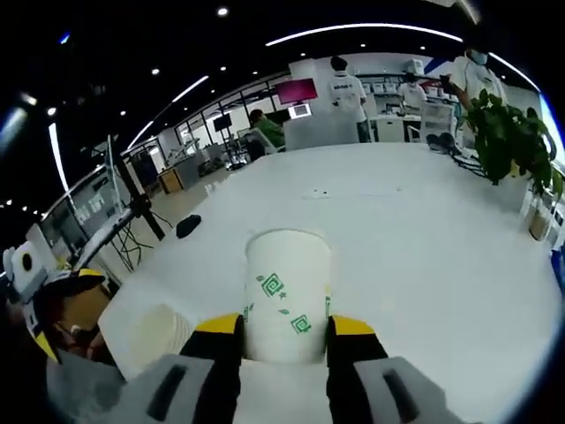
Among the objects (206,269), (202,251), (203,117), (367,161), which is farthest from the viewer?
(203,117)

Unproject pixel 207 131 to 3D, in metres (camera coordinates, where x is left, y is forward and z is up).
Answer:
(2.457, 4.992, 3.121)

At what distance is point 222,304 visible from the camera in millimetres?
273

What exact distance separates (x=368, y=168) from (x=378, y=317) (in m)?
0.52

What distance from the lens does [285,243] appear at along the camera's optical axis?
118mm

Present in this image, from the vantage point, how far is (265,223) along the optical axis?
1.435 ft

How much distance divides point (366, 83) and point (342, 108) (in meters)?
2.95

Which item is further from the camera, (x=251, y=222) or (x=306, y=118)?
(x=306, y=118)

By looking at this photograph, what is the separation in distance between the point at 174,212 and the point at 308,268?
3.74 metres

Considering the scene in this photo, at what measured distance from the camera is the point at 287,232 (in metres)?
0.12

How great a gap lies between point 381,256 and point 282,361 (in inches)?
9.57

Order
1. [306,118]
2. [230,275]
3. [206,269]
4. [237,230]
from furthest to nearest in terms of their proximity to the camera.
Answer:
[306,118], [237,230], [206,269], [230,275]

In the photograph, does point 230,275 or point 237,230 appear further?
point 237,230

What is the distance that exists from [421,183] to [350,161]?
317 millimetres

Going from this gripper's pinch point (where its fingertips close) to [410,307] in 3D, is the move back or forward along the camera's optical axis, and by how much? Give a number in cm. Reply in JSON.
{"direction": "forward", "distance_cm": 5.4}

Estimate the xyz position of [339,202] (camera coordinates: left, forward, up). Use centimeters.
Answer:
(-13.4, 43.2, 6.3)

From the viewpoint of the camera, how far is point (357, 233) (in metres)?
0.33

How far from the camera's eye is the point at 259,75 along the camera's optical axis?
4.07m

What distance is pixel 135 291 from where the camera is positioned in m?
0.35

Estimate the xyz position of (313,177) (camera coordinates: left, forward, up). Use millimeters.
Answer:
(-101, 604, 173)

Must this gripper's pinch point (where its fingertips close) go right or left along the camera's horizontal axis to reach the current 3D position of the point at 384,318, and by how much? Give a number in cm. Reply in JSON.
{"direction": "right", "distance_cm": 11.3}

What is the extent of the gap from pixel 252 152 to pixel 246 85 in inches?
106.48

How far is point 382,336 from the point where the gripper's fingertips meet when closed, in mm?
132

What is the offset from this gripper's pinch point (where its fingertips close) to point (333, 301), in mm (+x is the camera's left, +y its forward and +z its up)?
(-55, 104, -43)

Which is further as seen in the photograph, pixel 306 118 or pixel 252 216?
pixel 306 118

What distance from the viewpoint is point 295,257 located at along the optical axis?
113 millimetres

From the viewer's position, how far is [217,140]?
5080mm
